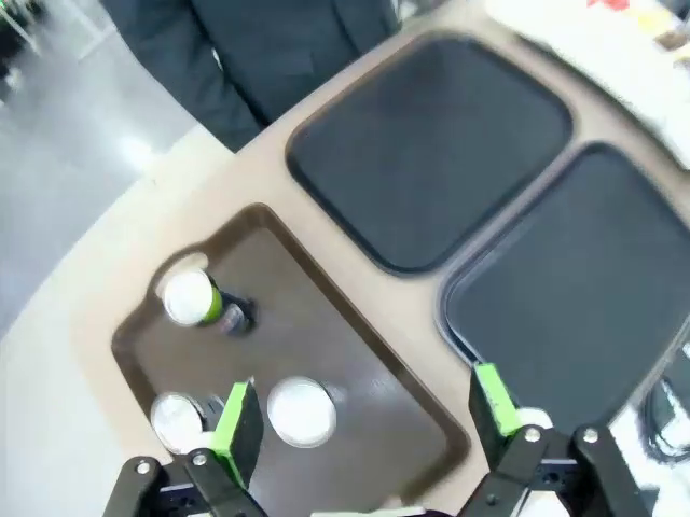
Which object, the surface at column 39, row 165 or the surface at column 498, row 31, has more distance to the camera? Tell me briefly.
It would be the surface at column 39, row 165.
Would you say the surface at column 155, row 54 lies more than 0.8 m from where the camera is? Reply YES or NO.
NO.
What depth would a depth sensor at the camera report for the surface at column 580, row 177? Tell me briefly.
The camera is 0.419 m from the surface at column 580, row 177.
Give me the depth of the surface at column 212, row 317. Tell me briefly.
Looks like 0.336 m.
